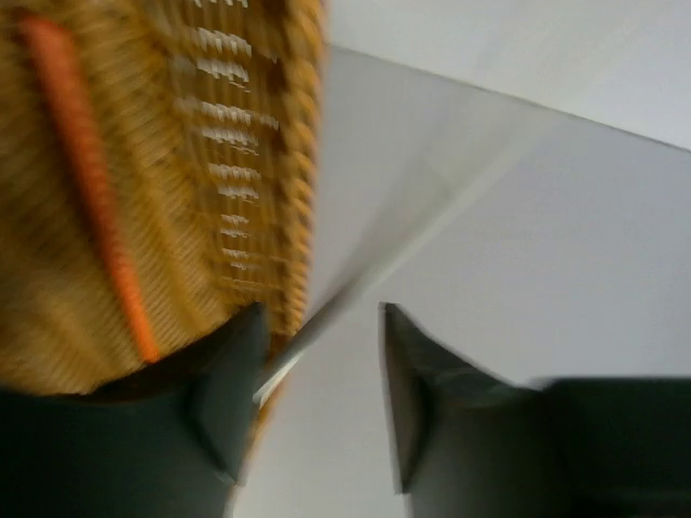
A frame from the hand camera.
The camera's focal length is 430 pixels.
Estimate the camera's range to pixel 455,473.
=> approximately 2.4 in
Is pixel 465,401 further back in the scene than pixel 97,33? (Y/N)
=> N
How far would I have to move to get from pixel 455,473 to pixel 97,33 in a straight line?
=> approximately 5.3 in
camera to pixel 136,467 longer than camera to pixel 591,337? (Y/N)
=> N
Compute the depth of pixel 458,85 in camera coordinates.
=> approximately 12.2 in
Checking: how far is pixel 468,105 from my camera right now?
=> approximately 12.2 in
